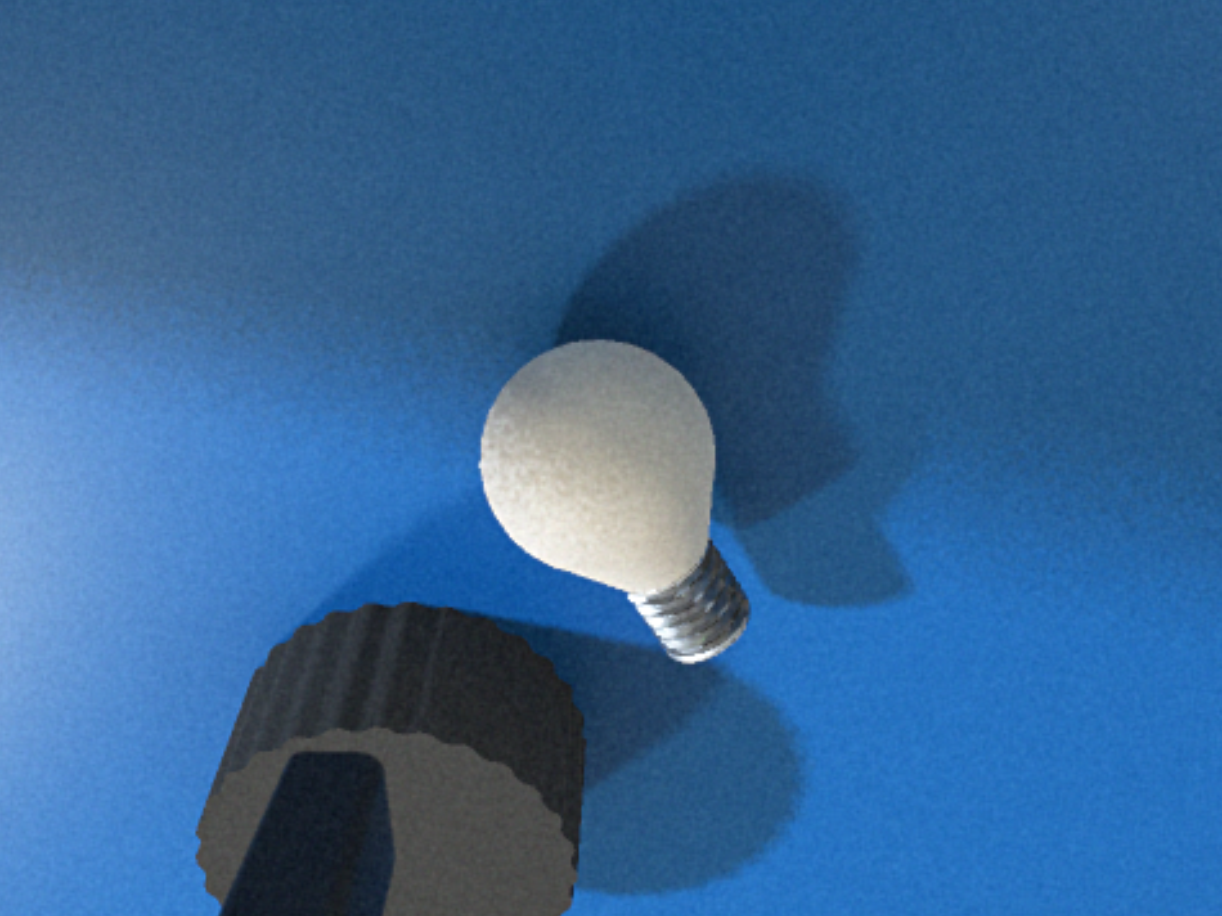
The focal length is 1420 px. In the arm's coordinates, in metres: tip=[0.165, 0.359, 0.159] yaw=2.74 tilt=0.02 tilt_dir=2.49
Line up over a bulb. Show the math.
Bulb: at (616, 487)
Going straight down, the gripper lands at: (748, 255)
Error right in the picture ~ -0.017 m
Error up in the picture ~ -0.017 m
Picture right, in the arm's axes = (cos(yaw), sin(yaw)) = (cos(2.74), sin(2.74)) = (-0.920, 0.391)
Picture up, in the arm's axes = (-sin(yaw), cos(yaw)) = (-0.391, -0.920)
Move = error right * picture right + error up * picture up = -0.017 * (-0.920, 0.391) + (-0.017) * (-0.391, -0.920) = (0.022, 0.009) m
Target = tip + move = (0.165, 0.359) + (0.022, 0.009) = (0.187, 0.368) m
Length of the move = sqrt(0.022**2 + 0.009**2) = 0.024 m
Lined up before moving (within 0.02 m)? 0.024 >= 0.02, so no
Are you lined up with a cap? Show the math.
Cap: at (448, 768)
Going straight down, the gripper lands at: (748, 255)
Error right in the picture ~ -0.040 m
Error up in the picture ~ -0.065 m
Picture right, in the arm's axes = (cos(yaw), sin(yaw)) = (cos(2.74), sin(2.74)) = (-0.920, 0.391)
Picture up, in the arm's axes = (-sin(yaw), cos(yaw)) = (-0.391, -0.920)
Move = error right * picture right + error up * picture up = -0.040 * (-0.920, 0.391) + (-0.065) * (-0.391, -0.920) = (0.062, 0.044) m
Target = tip + move = (0.165, 0.359) + (0.062, 0.044) = (0.227, 0.403) m
Length of the move = sqrt(0.062**2 + 0.044**2) = 0.076 m
Lined up (within 0.02 m)? 0.076 >= 0.02, so no
